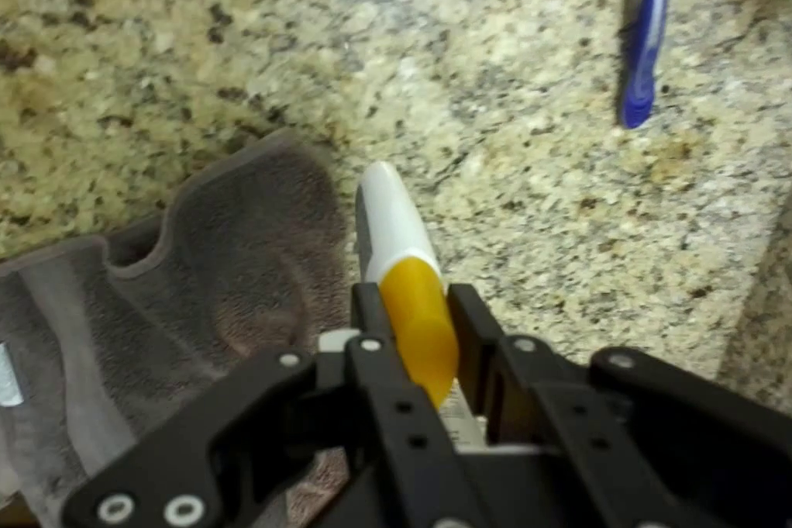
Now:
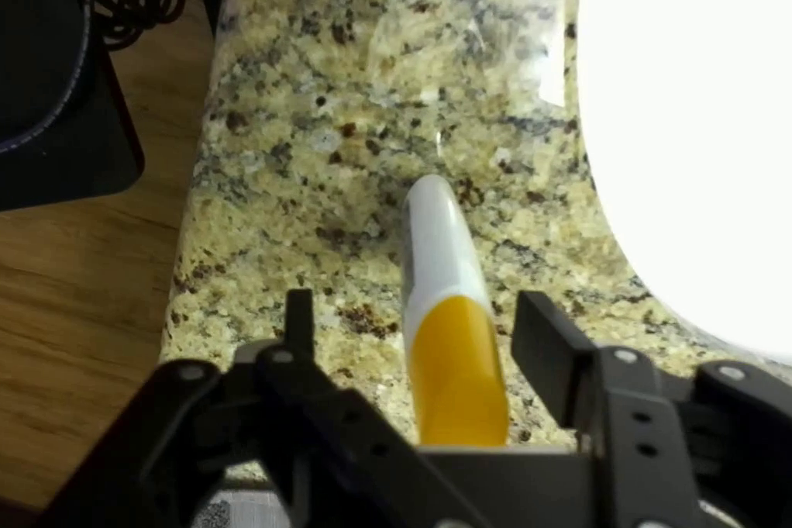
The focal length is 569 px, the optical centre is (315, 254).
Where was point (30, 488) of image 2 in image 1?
hidden
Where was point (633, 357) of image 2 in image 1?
on the gripper
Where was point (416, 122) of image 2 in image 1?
out of view
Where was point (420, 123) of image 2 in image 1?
out of view
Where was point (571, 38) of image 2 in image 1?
out of view
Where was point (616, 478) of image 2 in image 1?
on the gripper
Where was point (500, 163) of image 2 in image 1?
out of view
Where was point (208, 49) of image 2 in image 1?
hidden
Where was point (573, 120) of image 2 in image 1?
out of view
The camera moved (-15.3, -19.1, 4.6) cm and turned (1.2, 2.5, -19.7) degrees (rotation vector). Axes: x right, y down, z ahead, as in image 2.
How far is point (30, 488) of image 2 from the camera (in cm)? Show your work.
Same point in image 1: hidden, so can't triangulate
Depth by eye ≈ 185.3 cm
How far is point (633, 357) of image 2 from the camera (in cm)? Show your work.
Same point in image 1: it moves with the camera, so can't triangulate
Depth by eye ≈ 12.2 cm
